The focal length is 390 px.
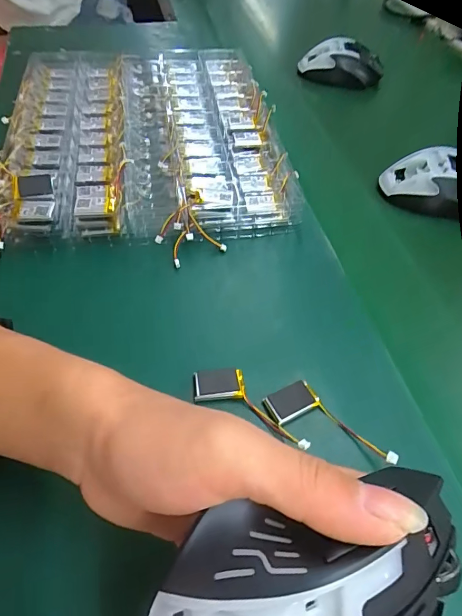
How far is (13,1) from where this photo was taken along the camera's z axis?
98.3 cm

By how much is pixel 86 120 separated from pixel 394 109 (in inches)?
26.27

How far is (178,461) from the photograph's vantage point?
119 millimetres

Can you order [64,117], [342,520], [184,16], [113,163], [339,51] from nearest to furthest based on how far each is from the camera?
[342,520] → [113,163] → [64,117] → [339,51] → [184,16]

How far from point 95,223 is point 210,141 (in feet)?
0.494

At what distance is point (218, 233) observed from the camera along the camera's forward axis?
33.5cm

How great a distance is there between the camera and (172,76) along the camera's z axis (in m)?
0.463

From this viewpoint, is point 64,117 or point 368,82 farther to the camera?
point 368,82

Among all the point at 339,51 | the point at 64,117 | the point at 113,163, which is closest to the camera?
the point at 113,163

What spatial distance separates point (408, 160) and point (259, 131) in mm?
155

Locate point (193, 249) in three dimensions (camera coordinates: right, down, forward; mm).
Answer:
(-32, -50, 334)

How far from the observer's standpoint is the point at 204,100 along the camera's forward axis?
0.436 metres

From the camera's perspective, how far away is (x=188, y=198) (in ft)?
1.105

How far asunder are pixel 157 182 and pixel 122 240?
0.069 meters

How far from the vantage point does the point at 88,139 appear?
0.388 metres

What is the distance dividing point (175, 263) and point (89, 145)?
169mm

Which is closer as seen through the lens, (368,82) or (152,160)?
(152,160)

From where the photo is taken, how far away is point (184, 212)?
0.323m

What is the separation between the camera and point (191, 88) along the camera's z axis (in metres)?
0.453

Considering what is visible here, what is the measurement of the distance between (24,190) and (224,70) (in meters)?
0.298

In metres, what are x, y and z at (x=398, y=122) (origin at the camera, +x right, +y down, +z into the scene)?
(0.358, -0.396, 0.834)

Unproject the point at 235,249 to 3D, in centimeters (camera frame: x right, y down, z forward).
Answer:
(0.4, -5.1, 34.1)

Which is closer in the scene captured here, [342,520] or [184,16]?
[342,520]
